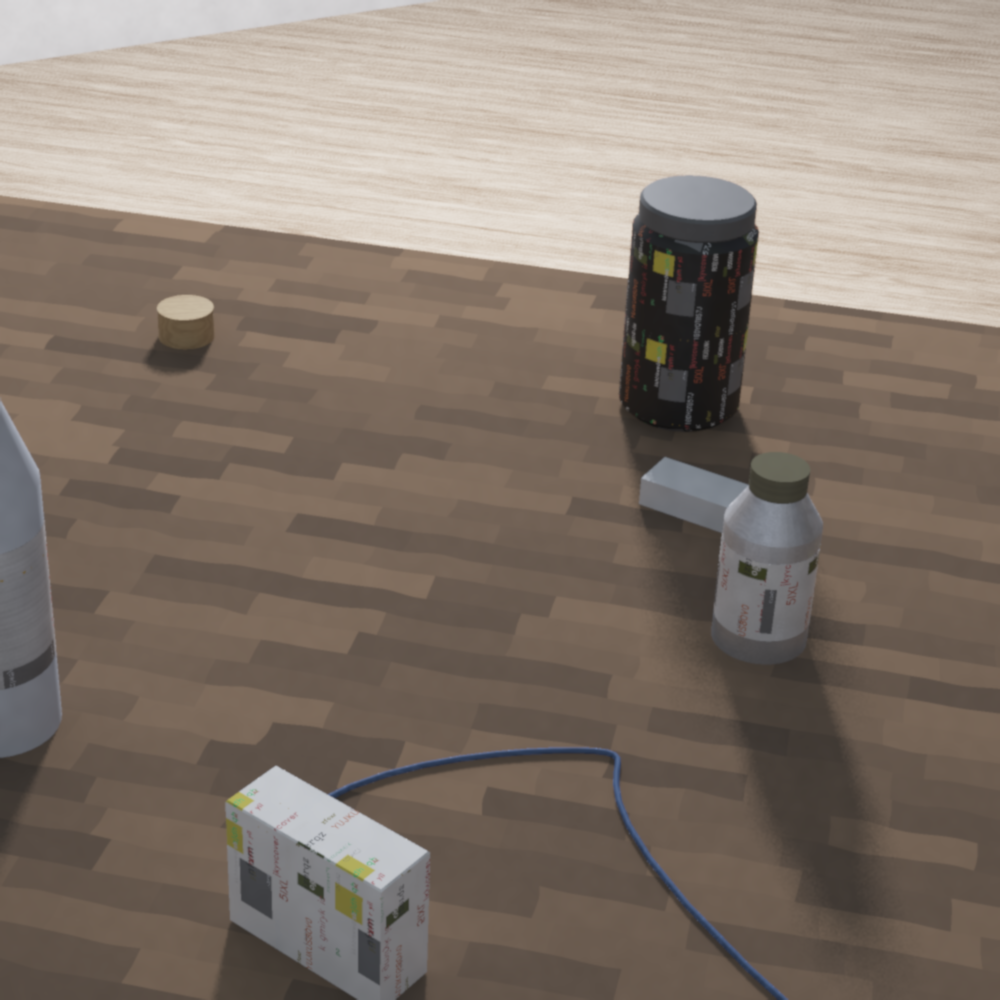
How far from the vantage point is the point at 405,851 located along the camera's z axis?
83.8 centimetres

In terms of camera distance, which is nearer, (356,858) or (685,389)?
(356,858)

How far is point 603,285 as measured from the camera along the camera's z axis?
1.454 m

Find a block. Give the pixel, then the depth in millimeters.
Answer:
(689, 493), 1184 millimeters

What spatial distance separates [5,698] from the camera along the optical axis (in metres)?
0.969

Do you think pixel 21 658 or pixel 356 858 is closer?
pixel 356 858

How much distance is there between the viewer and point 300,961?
34.45 inches

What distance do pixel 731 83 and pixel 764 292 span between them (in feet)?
3.132

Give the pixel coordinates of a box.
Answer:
[328,886]

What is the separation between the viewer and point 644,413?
1277 millimetres

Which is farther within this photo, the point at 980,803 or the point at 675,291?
the point at 675,291

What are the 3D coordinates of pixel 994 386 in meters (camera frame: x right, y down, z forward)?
(0.325, -0.075, 1.348)

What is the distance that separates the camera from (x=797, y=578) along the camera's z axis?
104.9cm

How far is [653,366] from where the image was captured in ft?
4.123

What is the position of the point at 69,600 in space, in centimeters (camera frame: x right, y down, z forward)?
(-23.1, 5.4, 109.9)

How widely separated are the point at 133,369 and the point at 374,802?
1.495 ft

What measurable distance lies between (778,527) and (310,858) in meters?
0.322

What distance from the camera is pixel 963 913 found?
91.9 cm

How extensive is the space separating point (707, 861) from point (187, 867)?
237 millimetres
